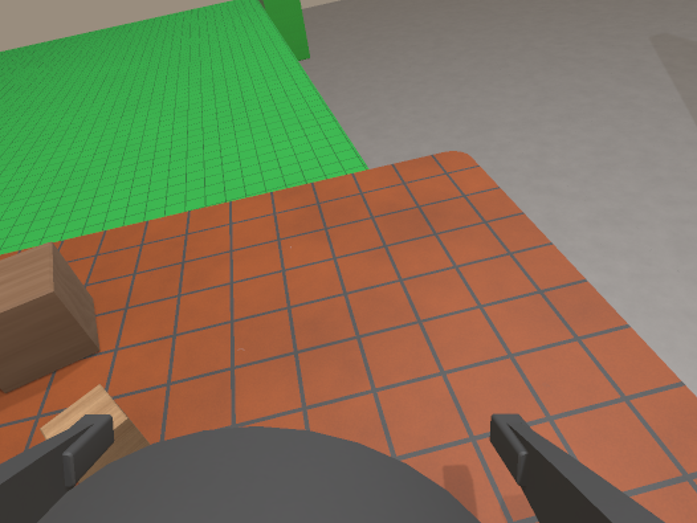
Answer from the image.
**Question:** Determine the lateral and vertical displacement of the end effector required to align it with the cube at (21, 317) in the gripper's frame. A rough figure will do.
**Answer:** 5 inches to the left, then 0 inches up

**Question:** How do I reposition the tool tip sideways and up or down so it's aimed at the point at (407, 262)? A rough figure will do.
**Answer:** 2 inches to the right, then 1 inch up

**Question:** If I wanted my jaws lined up with the point at (123, 225), how far would I slide sideways? A rough figure will do.
**Answer:** 6 inches to the left

**Question:** From the wrist cam's point of view, where is the point at (475, 302) relative to the gripper's aim, horizontally and vertically? A rough figure will do.
**Answer:** 3 inches to the right, then 1 inch up

**Question:** What is the depth value of the cube at (21, 317)? A rough figure will do.
**Answer:** 8 inches

**Question:** Robot, how far forward along the approach axis is the point at (407, 262) from your fingertips? A rough figure will do.
**Answer:** 5 inches

